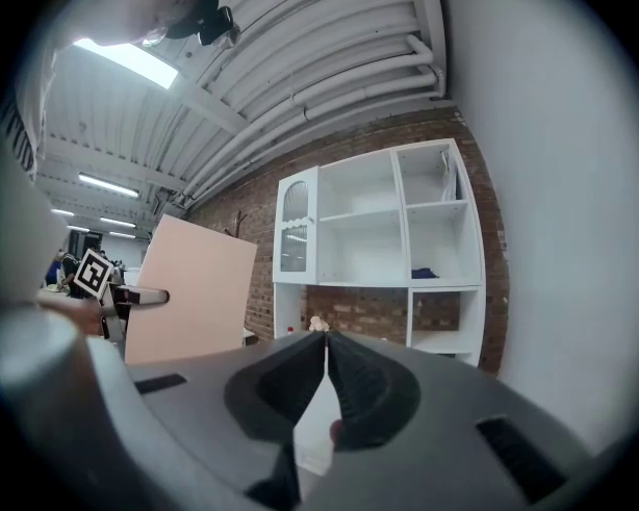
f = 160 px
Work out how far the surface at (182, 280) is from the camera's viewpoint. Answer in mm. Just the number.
261
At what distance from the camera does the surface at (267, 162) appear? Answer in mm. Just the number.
1611
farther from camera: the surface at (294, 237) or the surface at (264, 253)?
surface at (264, 253)
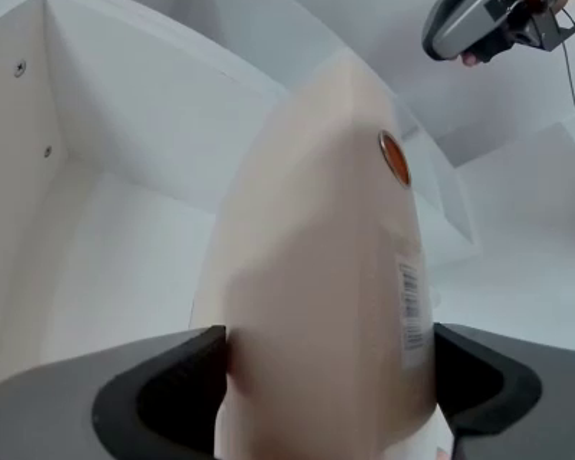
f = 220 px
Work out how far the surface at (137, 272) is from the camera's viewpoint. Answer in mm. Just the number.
273
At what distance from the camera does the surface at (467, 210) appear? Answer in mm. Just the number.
513
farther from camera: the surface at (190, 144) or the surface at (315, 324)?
surface at (190, 144)
